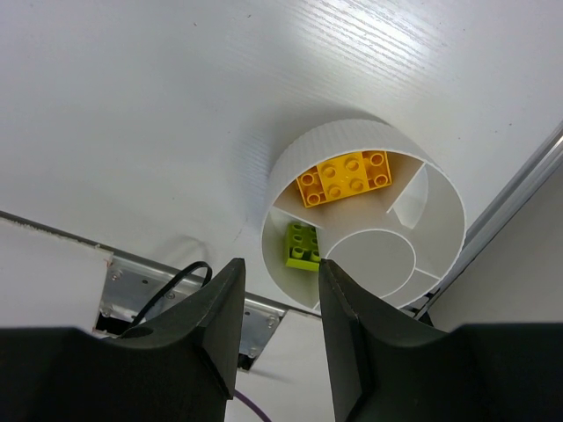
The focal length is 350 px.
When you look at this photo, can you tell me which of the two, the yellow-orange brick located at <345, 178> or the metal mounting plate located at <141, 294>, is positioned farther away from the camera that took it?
the metal mounting plate
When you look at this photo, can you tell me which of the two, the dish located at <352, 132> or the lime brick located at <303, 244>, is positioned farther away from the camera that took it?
the lime brick
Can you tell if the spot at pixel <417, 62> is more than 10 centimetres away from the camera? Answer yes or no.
yes
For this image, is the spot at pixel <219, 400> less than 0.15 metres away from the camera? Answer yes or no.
yes
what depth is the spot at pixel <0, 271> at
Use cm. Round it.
approximately 37 centimetres
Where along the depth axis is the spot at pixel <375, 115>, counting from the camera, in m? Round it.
approximately 0.30 metres
